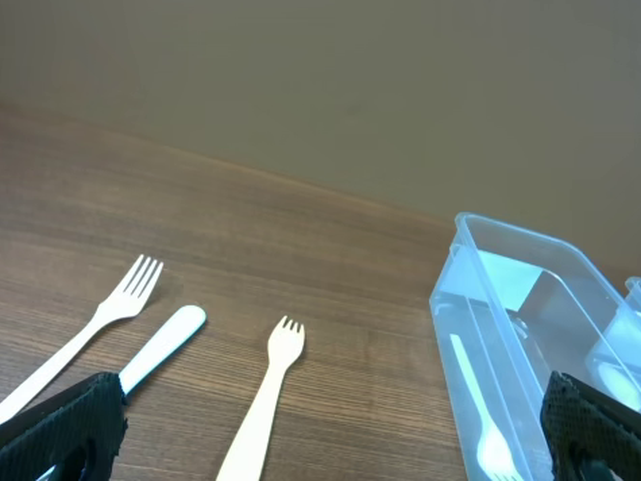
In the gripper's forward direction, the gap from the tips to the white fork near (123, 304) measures 203 mm.
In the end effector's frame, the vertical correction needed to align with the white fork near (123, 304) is 117 mm down.
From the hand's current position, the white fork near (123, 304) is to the left.
